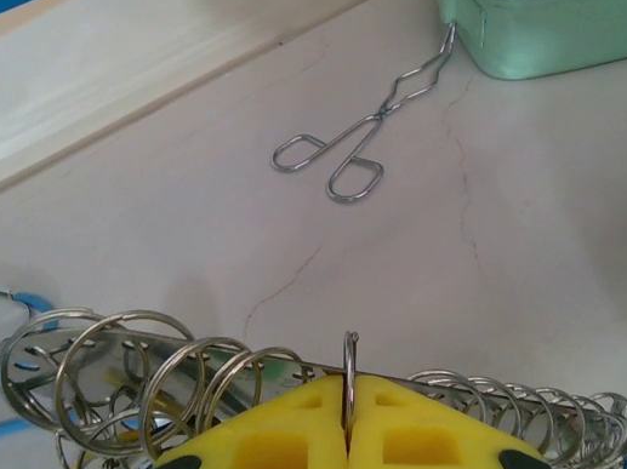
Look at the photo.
**Question:** From the camera's view, which side of the gripper, left or right, is the same side the mint-green pouch located at (x=540, y=5) is on?
(A) right
(B) left
**Answer:** A

**Question:** Turning the photo upside down by flipping it top to bottom, on which side would the mint-green pouch located at (x=540, y=5) appear, right or left?
(A) right
(B) left
**Answer:** A

